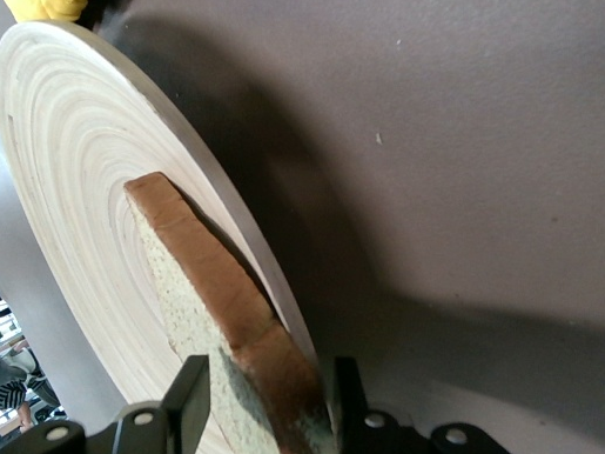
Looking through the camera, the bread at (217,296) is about 0.143m away.
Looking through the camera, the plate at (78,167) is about 0.263m away.
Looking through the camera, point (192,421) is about 0.140m away.
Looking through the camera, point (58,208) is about 0.312m away.
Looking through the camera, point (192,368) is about 0.147m away.
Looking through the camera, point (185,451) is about 0.133m away.
